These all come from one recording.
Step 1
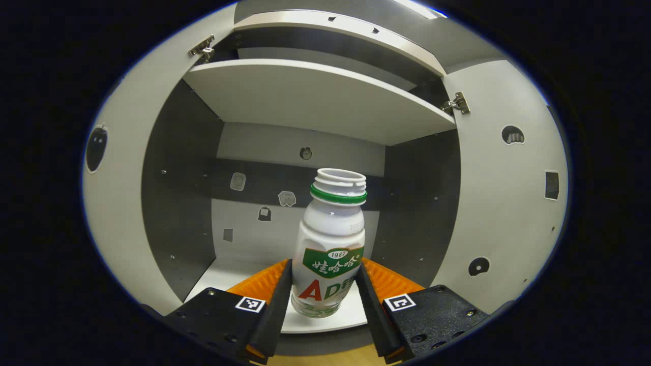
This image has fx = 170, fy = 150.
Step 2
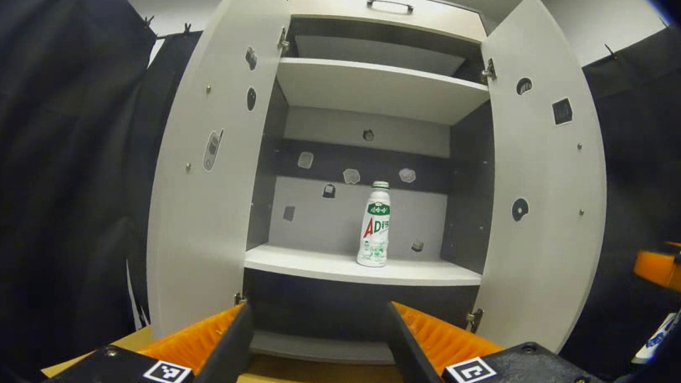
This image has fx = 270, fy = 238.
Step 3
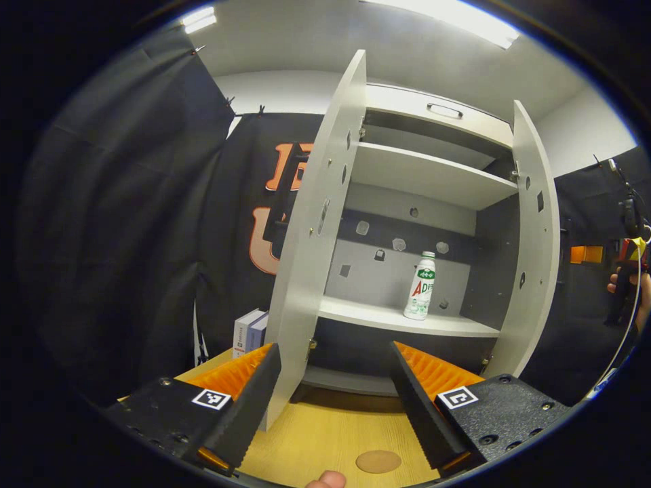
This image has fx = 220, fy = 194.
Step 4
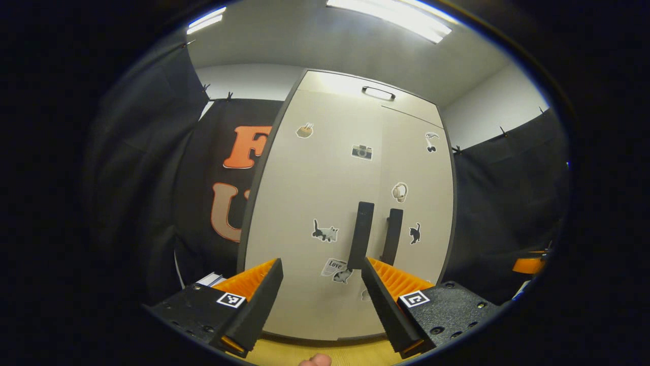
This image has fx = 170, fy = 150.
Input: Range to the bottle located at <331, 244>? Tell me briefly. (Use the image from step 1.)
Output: 8.9 cm, roughly.
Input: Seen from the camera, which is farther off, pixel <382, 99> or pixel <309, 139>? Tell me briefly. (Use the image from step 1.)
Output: Pixel <309, 139>, I'd say.
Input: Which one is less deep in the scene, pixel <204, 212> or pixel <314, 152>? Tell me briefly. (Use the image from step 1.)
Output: It's pixel <204, 212>.
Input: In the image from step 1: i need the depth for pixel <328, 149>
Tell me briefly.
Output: Roughly 44.0 cm.
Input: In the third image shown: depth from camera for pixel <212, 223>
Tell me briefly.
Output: Around 92.2 cm.
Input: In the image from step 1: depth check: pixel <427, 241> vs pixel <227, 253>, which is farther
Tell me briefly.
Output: The farther one is pixel <227, 253>.
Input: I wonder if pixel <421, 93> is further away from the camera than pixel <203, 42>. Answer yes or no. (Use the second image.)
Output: Yes
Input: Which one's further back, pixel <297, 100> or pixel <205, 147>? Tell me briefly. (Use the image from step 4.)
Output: My answer is pixel <205, 147>.
